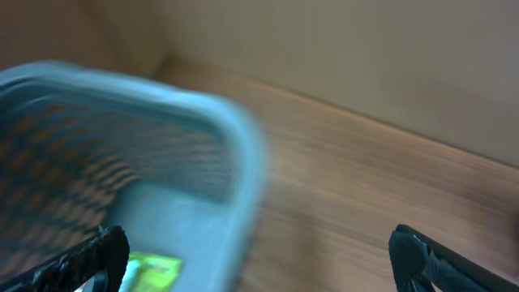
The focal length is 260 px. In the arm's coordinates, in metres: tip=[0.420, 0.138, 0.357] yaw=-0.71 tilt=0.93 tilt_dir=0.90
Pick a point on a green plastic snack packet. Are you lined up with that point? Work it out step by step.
Green plastic snack packet: at (159, 268)
Going straight down, the gripper lands at: (272, 272)
Gap right in the image ≈ -0.171 m
Gap up in the image ≈ 0.004 m
Image right, in the arm's axes = (cos(yaw), sin(yaw)) = (cos(-0.71), sin(-0.71)) = (0.758, -0.652)
Image up, in the arm's axes = (-sin(yaw), cos(yaw)) = (0.652, 0.758)
Move = gap right × image right + gap up × image up = -0.171 × (0.758, -0.652) + 0.004 × (0.652, 0.758) = (-0.127, 0.115) m
Goal = tip + move = (0.420, 0.138) + (-0.127, 0.115) = (0.293, 0.253) m
Distance to move = √((-0.127)² + 0.115²) = 0.171 m
Lined up (within 0.02 m)? 0.171 ≥ 0.02, so no
